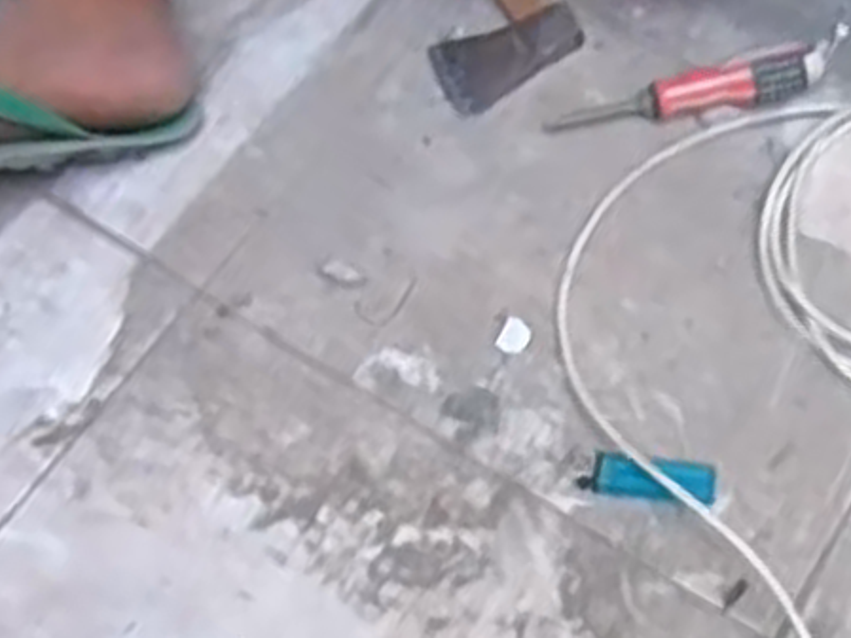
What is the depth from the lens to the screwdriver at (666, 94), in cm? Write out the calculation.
Edges: (547, 131), (825, 63)
Physical span across the view ≈ 18.2 cm
Apparent span = √((825 - 547)² + (131 - 63)²) = 286 px
Focal length ≈ 1440 px
Distance from the camera = focal length × physical span / apparent span = 1440 × 18.2 / 286 = 91.6 cm
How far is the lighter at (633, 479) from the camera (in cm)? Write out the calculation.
Edges: (576, 478), (715, 495)
Physical span across the view ≈ 7.9 cm
Apparent span = √((715 - 576)² + (495 - 478)²) = 140 px
Distance from the camera = focal length × physical span / apparent span = 1440 × 7.9 / 140 = 81.3 cm
